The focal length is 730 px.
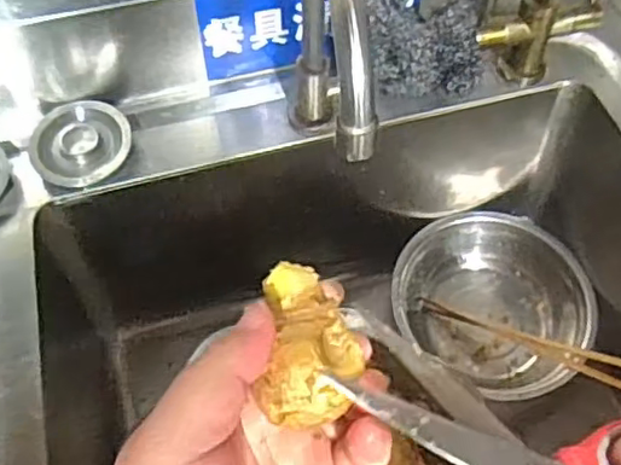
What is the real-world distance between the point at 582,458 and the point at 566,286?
53.5 centimetres

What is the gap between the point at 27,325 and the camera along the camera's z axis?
21.25 inches

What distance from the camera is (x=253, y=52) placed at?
632 mm

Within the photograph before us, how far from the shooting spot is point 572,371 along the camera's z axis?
2.356 feet

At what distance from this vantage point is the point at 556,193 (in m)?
0.791

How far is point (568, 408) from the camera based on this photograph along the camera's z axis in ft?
2.436

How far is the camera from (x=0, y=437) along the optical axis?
48.9 centimetres

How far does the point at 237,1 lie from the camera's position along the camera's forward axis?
586mm

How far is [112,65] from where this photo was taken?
63.5cm

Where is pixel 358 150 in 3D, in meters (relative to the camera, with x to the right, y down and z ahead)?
(0.024, -0.042, 0.361)

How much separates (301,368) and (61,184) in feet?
1.390

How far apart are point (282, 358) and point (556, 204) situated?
24.55 inches

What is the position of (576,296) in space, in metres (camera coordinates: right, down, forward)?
(0.275, 0.064, 0.757)

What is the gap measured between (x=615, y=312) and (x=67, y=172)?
1.751ft

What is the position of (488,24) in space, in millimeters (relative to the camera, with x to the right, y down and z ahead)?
(152, -177, 603)

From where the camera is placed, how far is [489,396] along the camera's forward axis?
712mm

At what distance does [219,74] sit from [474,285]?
36.6 centimetres
